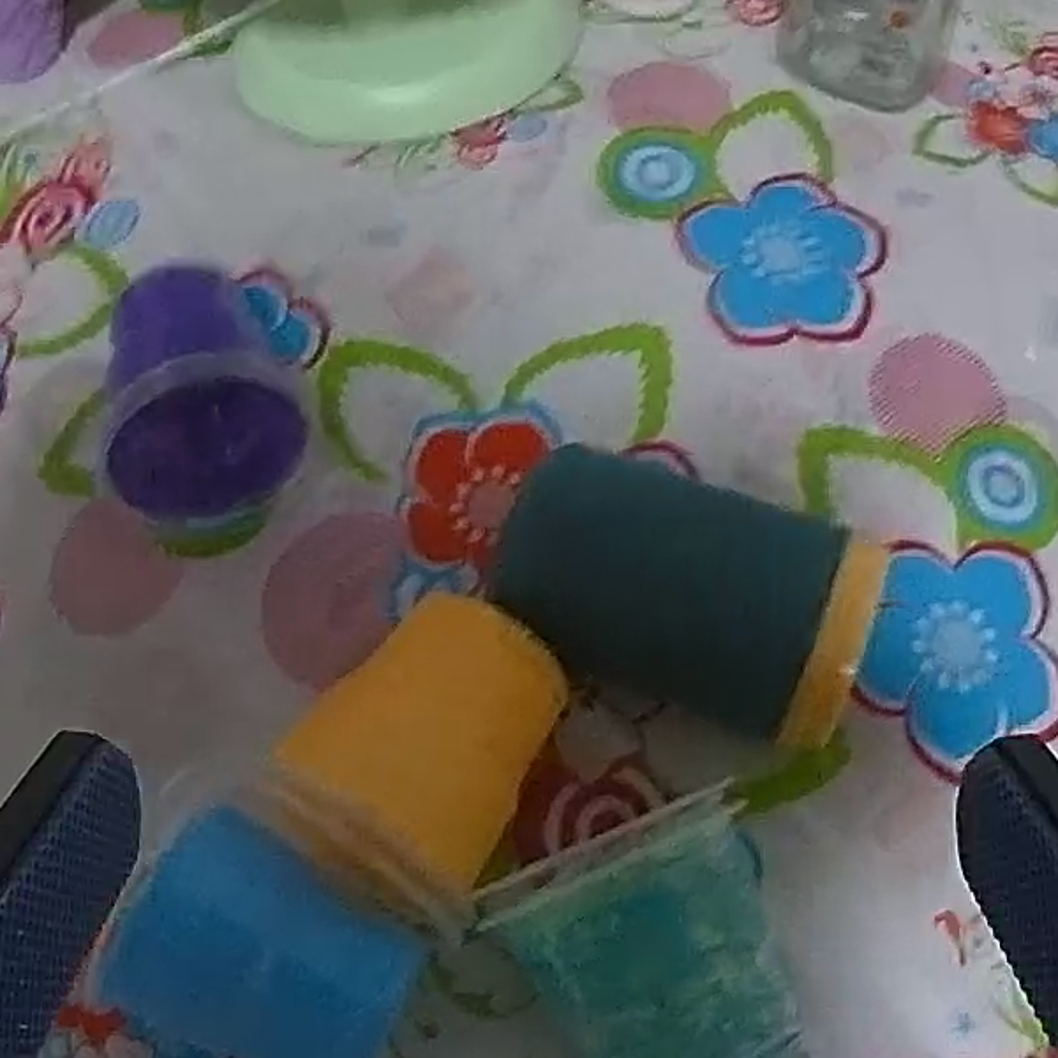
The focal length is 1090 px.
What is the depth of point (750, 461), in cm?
37.6
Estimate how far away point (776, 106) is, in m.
0.474
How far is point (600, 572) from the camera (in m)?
0.301
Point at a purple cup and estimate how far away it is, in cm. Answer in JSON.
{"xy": [194, 418], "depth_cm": 36.3}
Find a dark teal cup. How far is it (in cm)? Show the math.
Location: (683, 595)
Edges: (501, 529), (853, 650)
Size in pixels = √((853 - 501)² + (650 - 529)²) = 372 px
Physical size ≈ 10.4 cm
Depth = focal length × physical size / size in pixels = 1090 × 10.4 / 372 = 30.5 cm
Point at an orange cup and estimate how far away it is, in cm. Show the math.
Location: (429, 729)
Edges: (327, 693), (517, 805)
Size in pixels = √((517 - 327)² + (805 - 693)²) = 221 px
Physical size ≈ 5.9 cm
Depth = focal length × physical size / size in pixels = 1090 × 5.9 / 221 = 29.1 cm
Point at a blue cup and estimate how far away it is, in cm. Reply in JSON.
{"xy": [258, 949], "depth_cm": 23.9}
